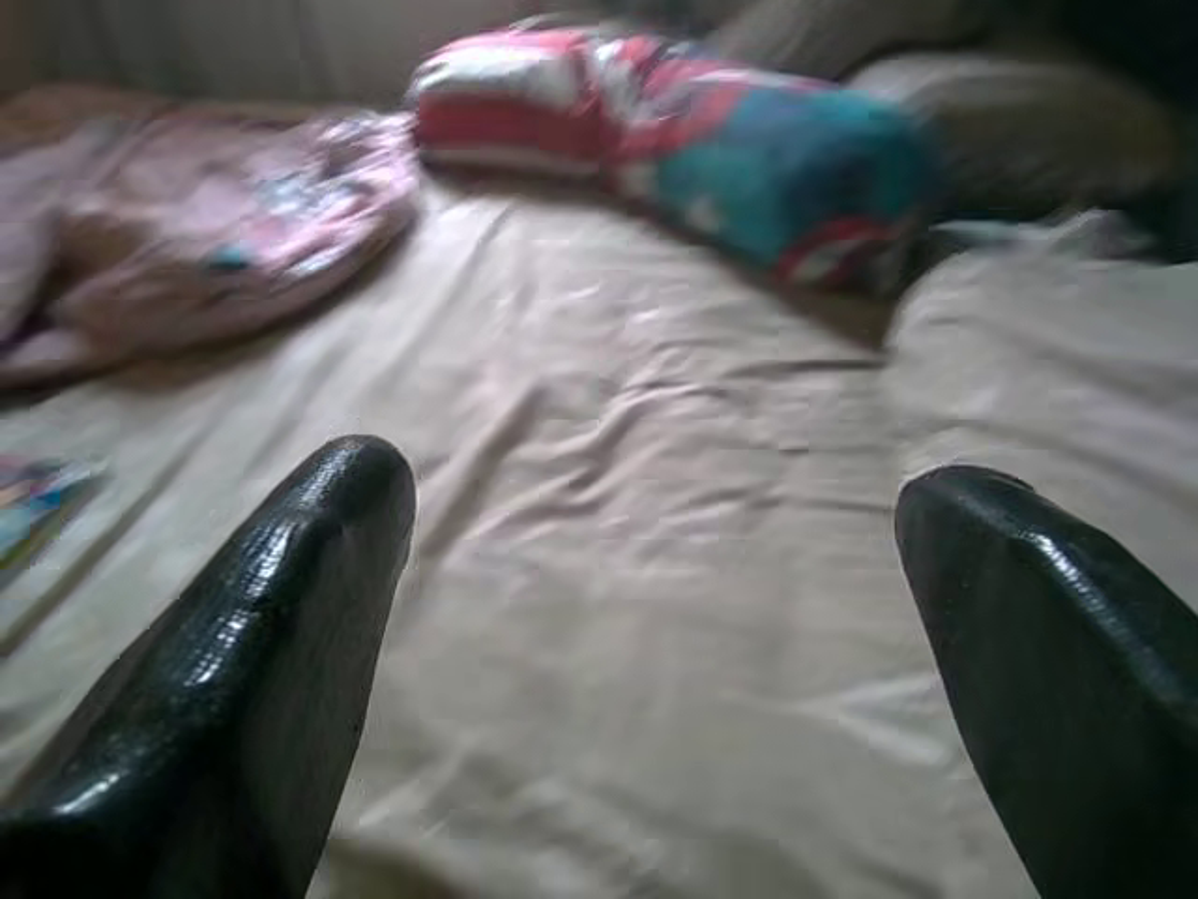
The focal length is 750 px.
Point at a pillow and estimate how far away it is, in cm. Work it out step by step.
Location: (1041, 132)
Edge pixels: (1015, 55), (1015, 214)
Size in pixels = 214 - 55 = 159 px
True size ≈ 19.5 cm
Distance = focal length · true size / size in pixels = 750 · 19.5 / 159 = 92.0 cm
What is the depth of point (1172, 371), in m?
0.500
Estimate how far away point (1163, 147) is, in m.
0.853
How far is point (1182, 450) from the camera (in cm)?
43.0
